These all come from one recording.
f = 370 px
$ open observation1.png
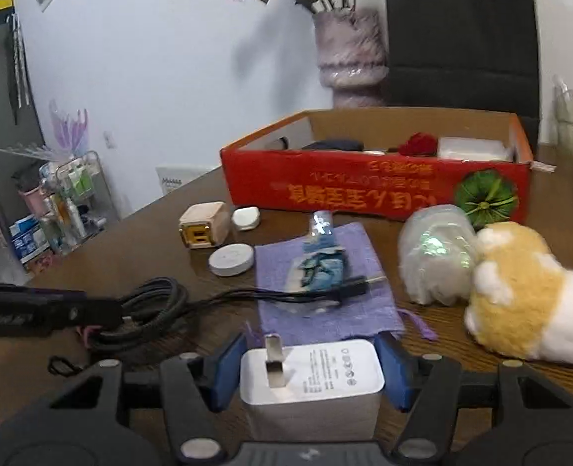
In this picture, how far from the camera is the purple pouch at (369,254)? 294 millimeters
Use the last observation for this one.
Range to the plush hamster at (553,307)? 154 millimeters
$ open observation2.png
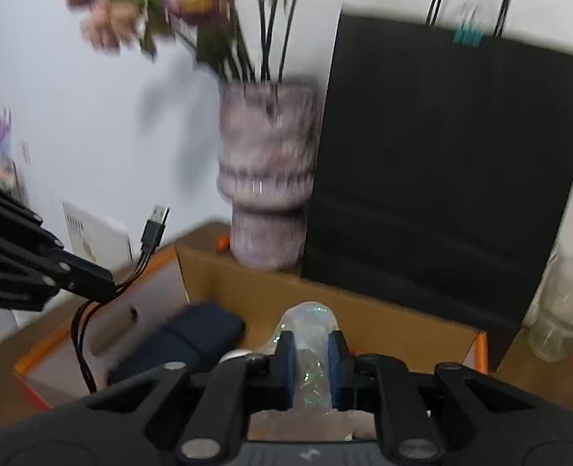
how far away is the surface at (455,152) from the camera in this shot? 292 millimeters
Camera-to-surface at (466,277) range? 326 millimeters
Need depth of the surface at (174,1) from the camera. 283 millimeters
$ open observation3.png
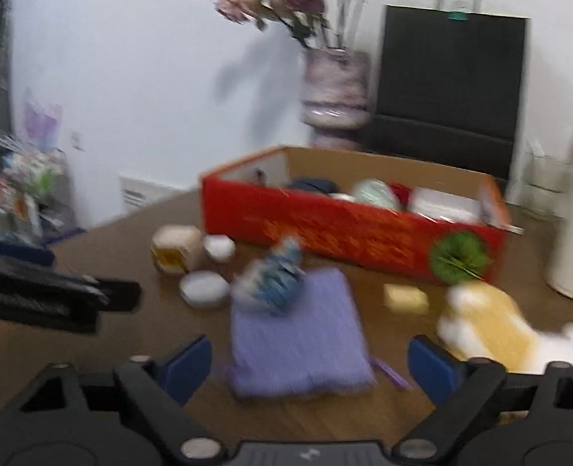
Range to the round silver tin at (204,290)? 318 millimeters
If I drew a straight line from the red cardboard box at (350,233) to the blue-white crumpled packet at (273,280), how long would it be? 95 millimeters
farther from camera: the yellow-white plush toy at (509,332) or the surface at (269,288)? the surface at (269,288)
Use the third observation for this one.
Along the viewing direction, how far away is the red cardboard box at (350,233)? 356 millimeters
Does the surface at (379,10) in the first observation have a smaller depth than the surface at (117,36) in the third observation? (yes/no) yes
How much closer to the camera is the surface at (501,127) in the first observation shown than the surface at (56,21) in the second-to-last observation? 367 millimeters
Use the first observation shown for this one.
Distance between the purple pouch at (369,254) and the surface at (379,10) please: 545 millimeters
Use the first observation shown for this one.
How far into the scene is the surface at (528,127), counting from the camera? 451 millimeters
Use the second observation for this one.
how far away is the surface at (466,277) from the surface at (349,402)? 291 millimeters
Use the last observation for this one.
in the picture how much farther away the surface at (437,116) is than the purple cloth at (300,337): 276 millimeters
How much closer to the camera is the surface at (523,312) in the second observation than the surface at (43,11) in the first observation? 1202 millimeters
